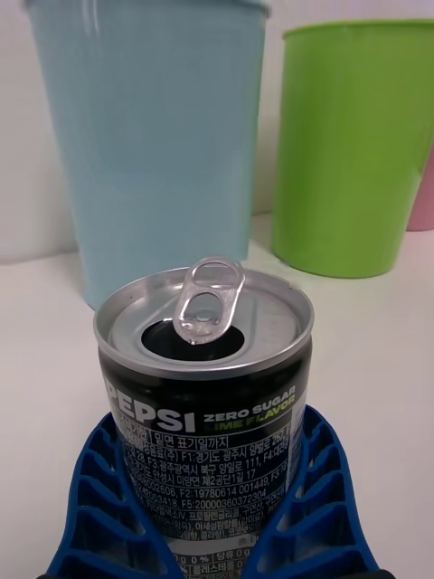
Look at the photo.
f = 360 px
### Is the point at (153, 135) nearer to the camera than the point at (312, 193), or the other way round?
The point at (153, 135)

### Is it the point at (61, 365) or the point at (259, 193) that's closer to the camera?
The point at (61, 365)

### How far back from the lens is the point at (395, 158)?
Around 31.5 cm

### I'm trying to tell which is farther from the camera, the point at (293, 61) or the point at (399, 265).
The point at (399, 265)

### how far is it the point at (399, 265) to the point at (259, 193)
Around 23.2 cm

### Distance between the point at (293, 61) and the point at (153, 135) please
Around 19.2 cm

